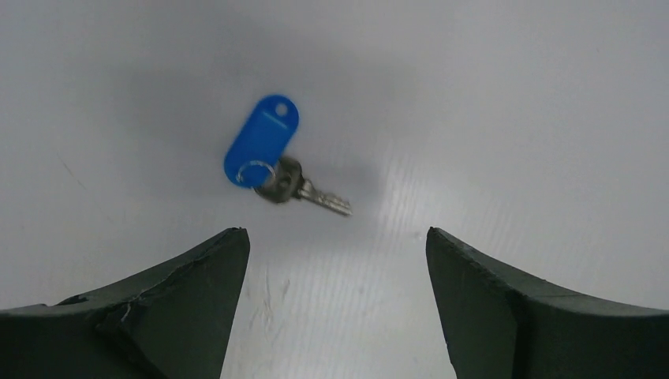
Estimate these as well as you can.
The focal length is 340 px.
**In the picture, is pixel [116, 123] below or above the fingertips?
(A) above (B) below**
(A)

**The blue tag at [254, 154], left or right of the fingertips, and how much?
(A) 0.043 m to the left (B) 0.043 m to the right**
(A)

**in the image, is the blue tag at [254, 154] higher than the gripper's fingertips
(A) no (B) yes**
(B)

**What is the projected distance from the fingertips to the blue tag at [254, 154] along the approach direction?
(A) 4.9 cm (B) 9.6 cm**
(A)

